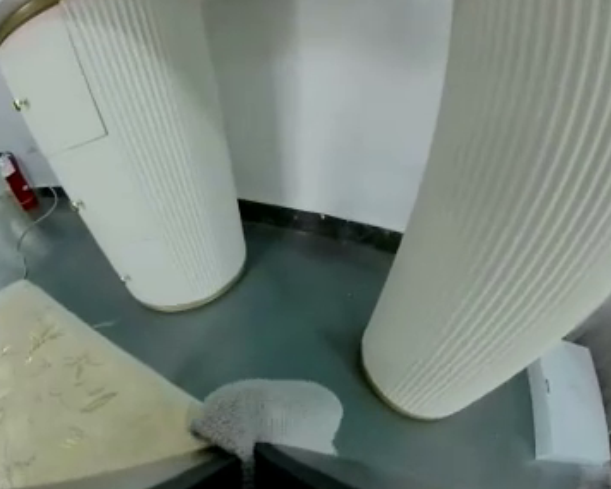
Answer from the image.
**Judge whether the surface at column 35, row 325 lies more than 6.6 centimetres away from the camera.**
Yep.

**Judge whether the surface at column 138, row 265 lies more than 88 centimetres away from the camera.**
Nope.

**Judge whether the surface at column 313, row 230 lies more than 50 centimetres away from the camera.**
Yep.

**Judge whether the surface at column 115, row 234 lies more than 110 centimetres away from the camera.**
Nope.

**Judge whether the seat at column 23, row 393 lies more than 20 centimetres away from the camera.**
Nope.

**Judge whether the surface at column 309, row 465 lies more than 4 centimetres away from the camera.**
Yep.

